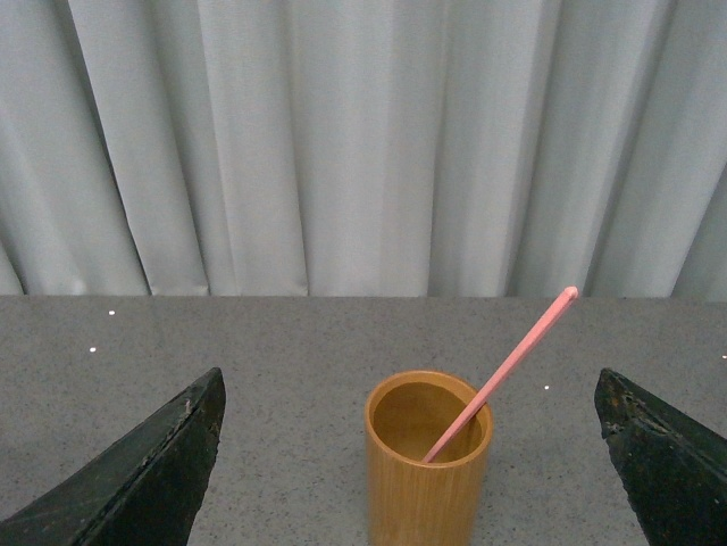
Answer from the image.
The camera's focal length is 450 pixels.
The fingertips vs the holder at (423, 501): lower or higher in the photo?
Higher

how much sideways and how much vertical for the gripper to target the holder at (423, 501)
Right by 27 mm, down by 178 mm

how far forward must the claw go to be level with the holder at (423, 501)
90 mm

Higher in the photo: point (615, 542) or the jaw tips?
The jaw tips

